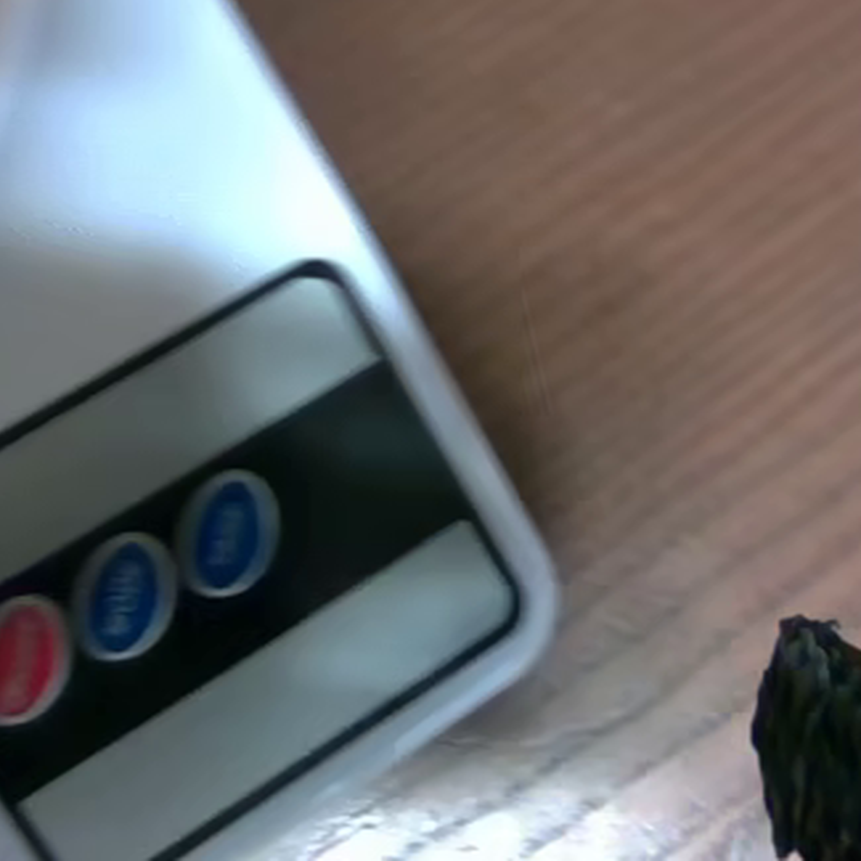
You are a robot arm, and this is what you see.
Operator: How far off is the scale seen at (128, 472) from the hand's fingertips?
Robot: 36mm
